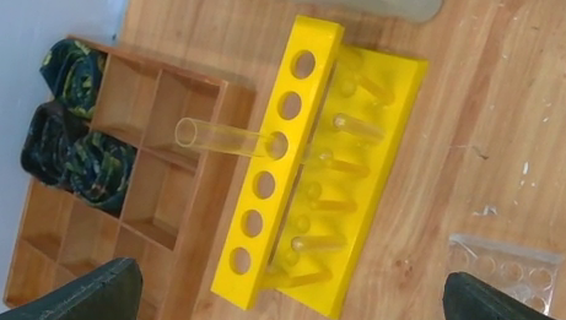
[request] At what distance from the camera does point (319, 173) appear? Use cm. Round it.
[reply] It's roughly 43 centimetres from the lens.
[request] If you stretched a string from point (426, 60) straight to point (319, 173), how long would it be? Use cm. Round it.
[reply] I get 13 centimetres.
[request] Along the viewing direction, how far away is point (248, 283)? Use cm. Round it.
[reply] 41 centimetres, roughly.
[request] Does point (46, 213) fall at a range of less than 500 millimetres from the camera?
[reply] No
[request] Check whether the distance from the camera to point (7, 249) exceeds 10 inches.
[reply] Yes
